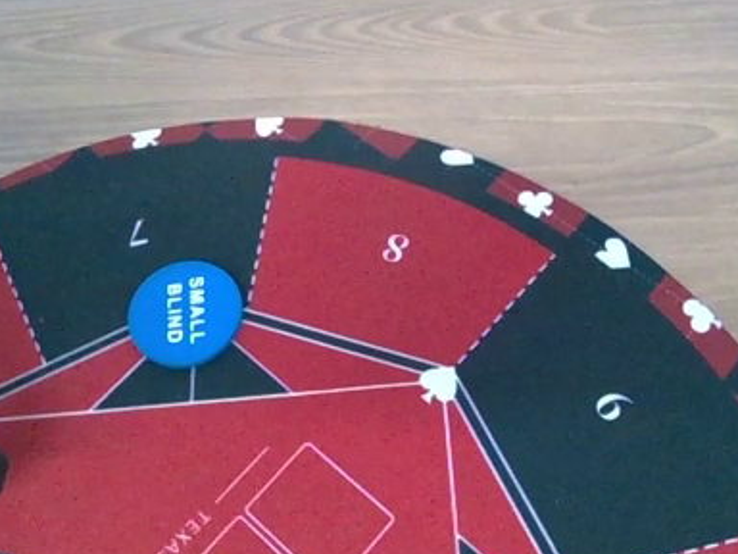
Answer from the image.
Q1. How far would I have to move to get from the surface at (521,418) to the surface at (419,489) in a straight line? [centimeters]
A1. Looks like 4.8 cm.

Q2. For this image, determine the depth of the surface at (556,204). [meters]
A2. Around 0.330 m.

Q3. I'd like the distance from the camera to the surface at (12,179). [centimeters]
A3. I'd estimate 36.5 cm.

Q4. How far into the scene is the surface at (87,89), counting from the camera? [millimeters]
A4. I'd say 391 mm.

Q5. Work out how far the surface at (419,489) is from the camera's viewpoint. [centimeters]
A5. 27.7 cm.

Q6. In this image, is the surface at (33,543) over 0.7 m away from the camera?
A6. No

